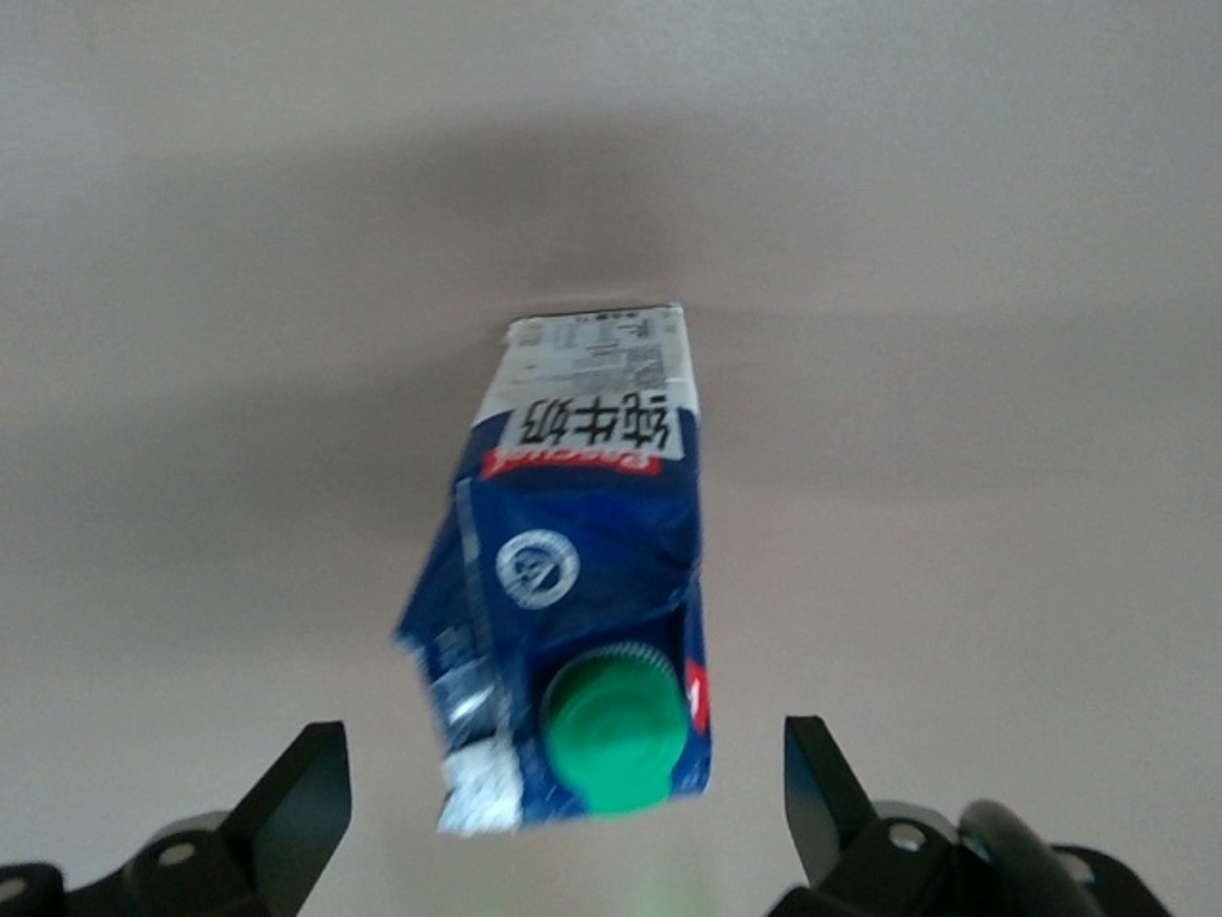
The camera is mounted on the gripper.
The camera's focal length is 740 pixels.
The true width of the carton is 2.5 inches.
